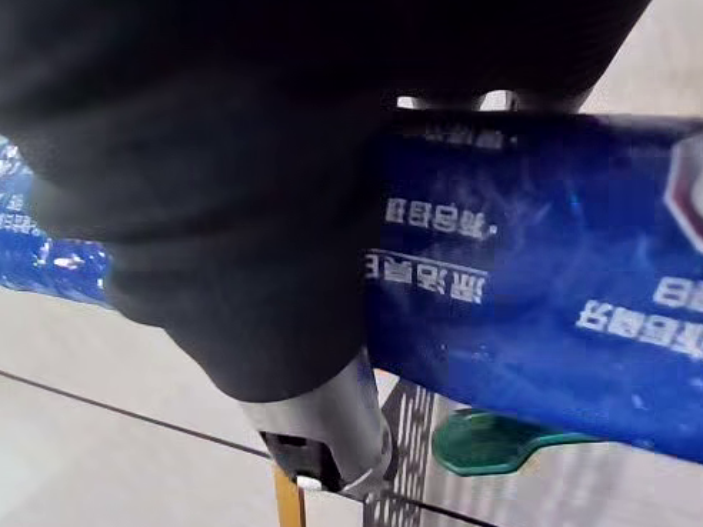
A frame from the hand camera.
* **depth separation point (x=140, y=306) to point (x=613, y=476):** 8.3 inches
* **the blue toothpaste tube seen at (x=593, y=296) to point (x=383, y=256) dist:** 1.4 inches
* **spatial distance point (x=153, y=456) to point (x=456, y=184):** 19.8 inches
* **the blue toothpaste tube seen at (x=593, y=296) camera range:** 2.5 inches
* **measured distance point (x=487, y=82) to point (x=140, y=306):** 2.6 inches
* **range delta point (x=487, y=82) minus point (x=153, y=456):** -15.1 inches
